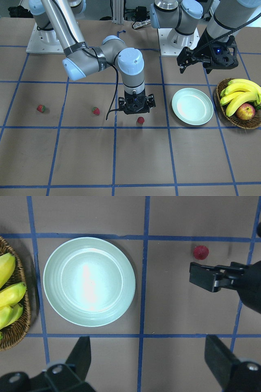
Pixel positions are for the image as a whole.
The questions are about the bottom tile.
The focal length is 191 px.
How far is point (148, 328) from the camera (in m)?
0.47
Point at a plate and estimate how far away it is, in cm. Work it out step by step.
Location: (89, 318)
Opposite edges: (42, 282), (135, 282)
Size in the image = 135 - 42 = 93 px
Physical size ~ 19.7 cm
Depth = focal length * physical size / size in the image = 191 * 19.7 / 93 = 40.5 cm
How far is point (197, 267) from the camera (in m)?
0.31
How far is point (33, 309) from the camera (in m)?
0.45
